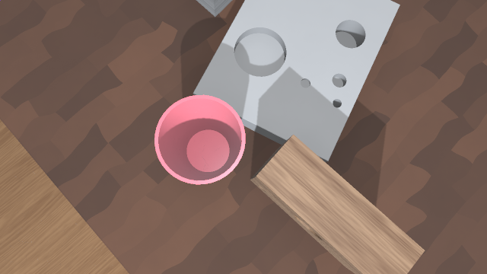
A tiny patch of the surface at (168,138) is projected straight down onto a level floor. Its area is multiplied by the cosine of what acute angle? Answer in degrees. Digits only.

82

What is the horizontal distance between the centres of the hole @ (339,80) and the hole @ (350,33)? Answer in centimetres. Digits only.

5.3

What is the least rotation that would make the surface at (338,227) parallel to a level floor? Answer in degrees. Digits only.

0

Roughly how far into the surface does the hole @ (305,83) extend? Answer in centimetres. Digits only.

0.3

